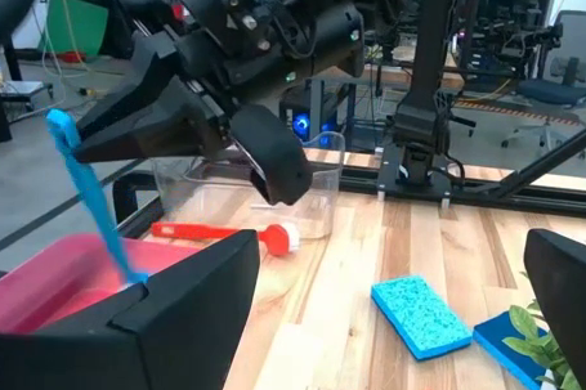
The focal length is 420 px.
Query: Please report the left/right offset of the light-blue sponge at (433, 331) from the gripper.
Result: For the light-blue sponge at (433, 331): 6.3 cm right.
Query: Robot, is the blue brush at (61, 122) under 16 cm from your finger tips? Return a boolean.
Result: false
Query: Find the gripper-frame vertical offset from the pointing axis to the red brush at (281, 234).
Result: Go 18.8 cm down.
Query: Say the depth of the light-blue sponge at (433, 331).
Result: It's roughly 40.6 cm from the lens.
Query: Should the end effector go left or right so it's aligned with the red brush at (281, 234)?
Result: The answer is left.
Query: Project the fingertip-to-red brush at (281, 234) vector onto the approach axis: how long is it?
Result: Around 37.1 cm forward.
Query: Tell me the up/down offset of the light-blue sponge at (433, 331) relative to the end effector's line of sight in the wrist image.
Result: Nudge it 22.2 cm down.
